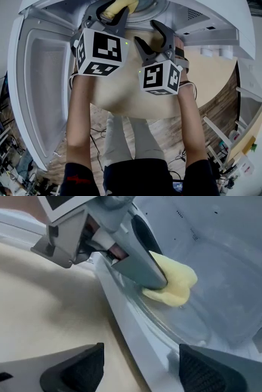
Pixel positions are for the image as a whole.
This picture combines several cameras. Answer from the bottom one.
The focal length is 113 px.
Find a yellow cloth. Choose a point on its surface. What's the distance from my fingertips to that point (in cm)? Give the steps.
Where the fingertips would meet: at (130, 341), depth ≈ 10.7 cm
Yellow cloth: at (173, 283), depth ≈ 14.8 cm
Ahead = object depth − fingertip depth = 14.8 − 10.7 = 4.1 cm
Right of the fingertips ≈ 5.4 cm
Down from the fingertips ≈ -5.9 cm
Total distance = √(ahead² + right² + down²) = √(4.1² + 5.4² + (-5.9)²) = 9.0 cm
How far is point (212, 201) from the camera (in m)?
0.158
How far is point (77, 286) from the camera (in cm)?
17.9
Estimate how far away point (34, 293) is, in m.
0.119
